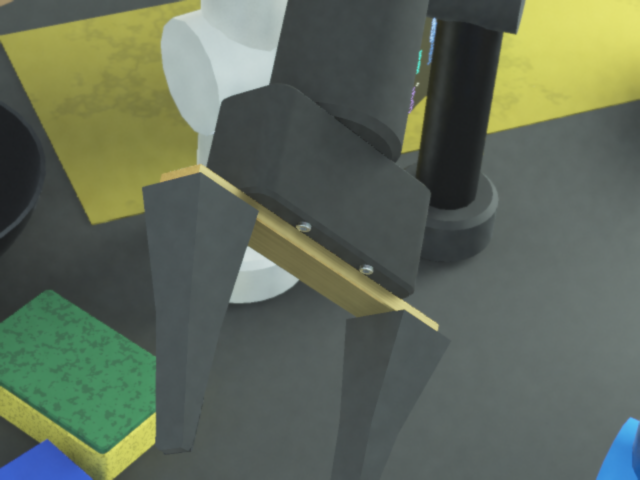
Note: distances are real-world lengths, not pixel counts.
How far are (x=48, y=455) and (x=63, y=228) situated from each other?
211 mm

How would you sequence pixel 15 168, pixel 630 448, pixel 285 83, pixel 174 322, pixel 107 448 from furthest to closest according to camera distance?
pixel 15 168
pixel 107 448
pixel 630 448
pixel 285 83
pixel 174 322

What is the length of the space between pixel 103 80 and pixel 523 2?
34.7cm

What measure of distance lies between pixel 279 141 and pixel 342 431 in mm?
108

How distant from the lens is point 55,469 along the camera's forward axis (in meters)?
0.990

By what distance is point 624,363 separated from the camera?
1113 mm

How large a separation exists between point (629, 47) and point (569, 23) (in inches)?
1.93

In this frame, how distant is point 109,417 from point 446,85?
0.919 feet

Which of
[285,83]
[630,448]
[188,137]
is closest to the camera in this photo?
[285,83]

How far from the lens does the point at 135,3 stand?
1.350m

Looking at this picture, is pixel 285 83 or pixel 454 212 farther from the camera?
pixel 454 212

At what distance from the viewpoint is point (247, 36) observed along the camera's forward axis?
3.322 feet

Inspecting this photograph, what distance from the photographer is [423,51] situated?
4.095 ft

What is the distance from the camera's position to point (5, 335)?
1.049 meters

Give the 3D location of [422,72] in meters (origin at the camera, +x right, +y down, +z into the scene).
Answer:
(0.070, -0.115, 1.263)

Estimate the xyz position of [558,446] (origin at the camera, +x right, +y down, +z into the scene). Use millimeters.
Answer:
(137, 119, 1060)

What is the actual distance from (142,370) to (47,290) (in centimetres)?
8.5

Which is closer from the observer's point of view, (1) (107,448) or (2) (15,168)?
(1) (107,448)

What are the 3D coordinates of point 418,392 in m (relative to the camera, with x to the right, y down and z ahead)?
(0.035, 0.054, 0.657)

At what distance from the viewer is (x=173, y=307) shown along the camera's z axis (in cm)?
58.4

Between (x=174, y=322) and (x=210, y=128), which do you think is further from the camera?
(x=210, y=128)

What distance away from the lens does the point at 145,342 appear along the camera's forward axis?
1.098m

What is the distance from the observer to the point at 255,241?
62.4 cm
